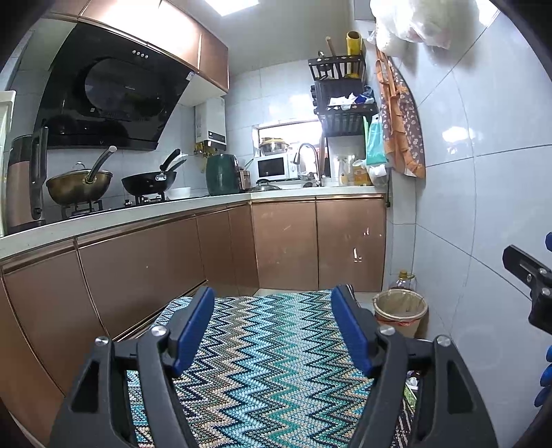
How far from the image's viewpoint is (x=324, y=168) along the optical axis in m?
1.770

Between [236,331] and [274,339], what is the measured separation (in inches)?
4.15

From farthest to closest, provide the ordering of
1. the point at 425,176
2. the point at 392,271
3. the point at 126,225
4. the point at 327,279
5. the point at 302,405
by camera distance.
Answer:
the point at 327,279 → the point at 392,271 → the point at 425,176 → the point at 126,225 → the point at 302,405

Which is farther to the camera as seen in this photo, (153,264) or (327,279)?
(327,279)

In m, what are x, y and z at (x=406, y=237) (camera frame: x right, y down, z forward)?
(0.740, 0.029, 1.006)

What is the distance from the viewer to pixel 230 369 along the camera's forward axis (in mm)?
355

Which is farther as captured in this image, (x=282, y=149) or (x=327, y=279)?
(x=282, y=149)

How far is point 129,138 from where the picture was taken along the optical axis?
952 millimetres

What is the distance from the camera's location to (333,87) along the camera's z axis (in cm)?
117.8

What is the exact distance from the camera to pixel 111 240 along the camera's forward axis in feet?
1.602

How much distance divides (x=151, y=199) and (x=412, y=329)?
1.421 m

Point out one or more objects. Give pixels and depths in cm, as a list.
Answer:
- zigzag rug (262, 358): 38.6 cm

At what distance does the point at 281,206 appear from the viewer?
138.3cm

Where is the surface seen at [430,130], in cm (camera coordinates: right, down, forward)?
(66.1, -42.5, 62.8)

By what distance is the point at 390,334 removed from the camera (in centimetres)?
7.1

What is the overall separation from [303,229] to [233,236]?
45.1 cm

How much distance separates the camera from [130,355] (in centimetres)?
6.1

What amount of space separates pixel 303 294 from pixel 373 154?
802mm
